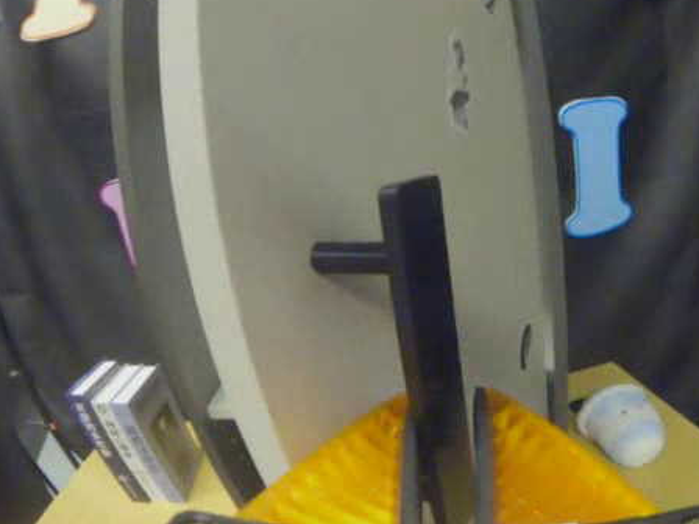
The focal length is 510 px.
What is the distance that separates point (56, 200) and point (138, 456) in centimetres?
52.5

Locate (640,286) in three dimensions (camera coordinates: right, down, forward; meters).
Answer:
(0.595, 0.074, 0.940)

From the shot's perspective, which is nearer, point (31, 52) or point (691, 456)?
point (691, 456)

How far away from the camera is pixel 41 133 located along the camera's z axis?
2.647 ft

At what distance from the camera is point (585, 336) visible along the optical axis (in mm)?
974

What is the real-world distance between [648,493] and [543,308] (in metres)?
0.465

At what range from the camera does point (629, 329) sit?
0.974 meters

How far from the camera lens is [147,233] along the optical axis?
17.12 inches

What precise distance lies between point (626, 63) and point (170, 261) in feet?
2.854

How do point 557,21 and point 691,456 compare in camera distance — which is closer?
point 691,456

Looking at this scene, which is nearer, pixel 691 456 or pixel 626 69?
pixel 691 456

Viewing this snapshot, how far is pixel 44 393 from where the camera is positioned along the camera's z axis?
2.998 feet

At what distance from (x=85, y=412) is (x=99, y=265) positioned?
0.330 metres

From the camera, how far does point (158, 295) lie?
0.442m

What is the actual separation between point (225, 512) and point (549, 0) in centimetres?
114.7

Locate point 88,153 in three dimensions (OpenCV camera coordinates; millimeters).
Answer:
(-480, -199, 819)

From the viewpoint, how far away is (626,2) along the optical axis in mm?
751

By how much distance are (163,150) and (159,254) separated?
12.0 cm

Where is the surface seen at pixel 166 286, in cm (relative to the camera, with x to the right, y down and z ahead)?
(-17.3, 3.0, 46.0)

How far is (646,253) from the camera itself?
0.914 metres

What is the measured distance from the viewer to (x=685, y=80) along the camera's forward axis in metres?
0.798
